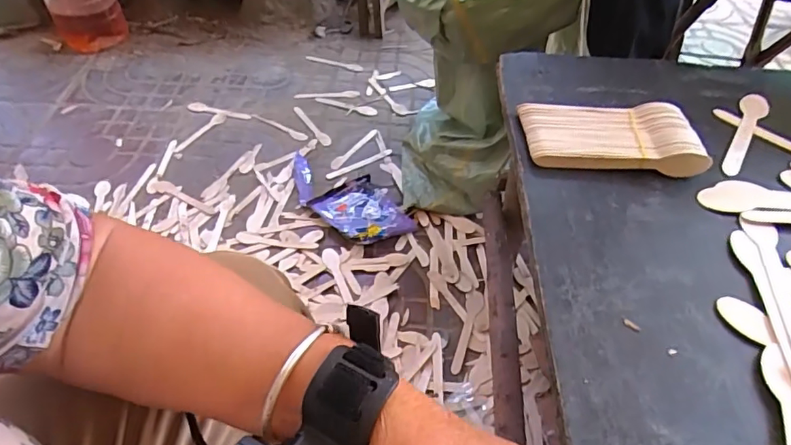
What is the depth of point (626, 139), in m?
0.487
